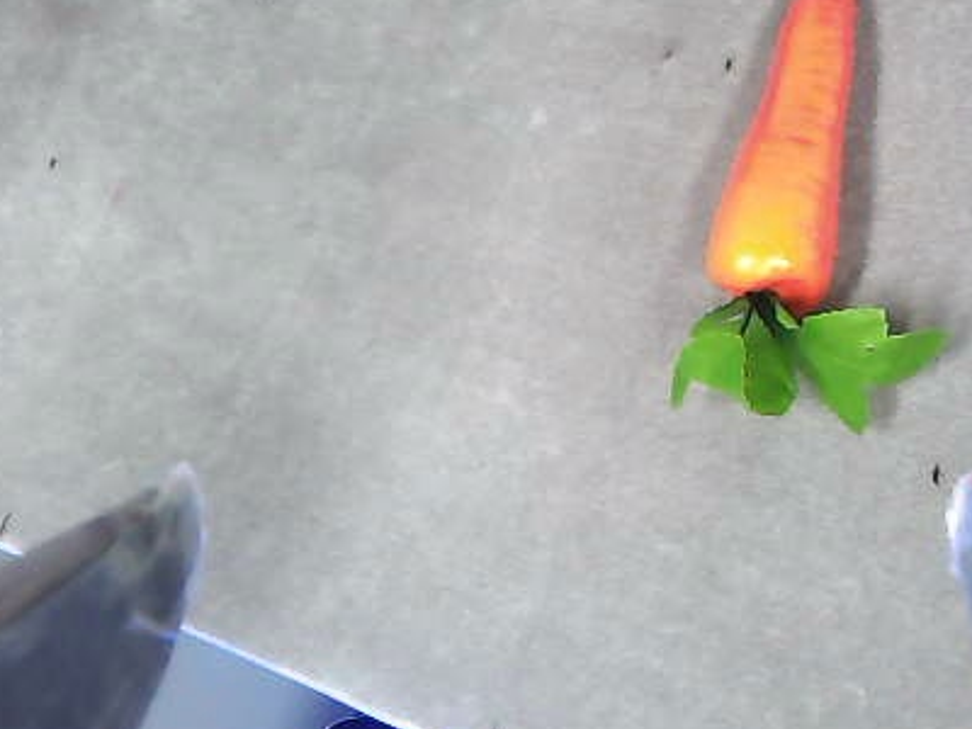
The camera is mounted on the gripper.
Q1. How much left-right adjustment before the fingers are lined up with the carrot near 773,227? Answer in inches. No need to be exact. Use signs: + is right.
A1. 2

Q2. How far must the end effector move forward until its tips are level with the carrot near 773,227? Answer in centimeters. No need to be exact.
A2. 21

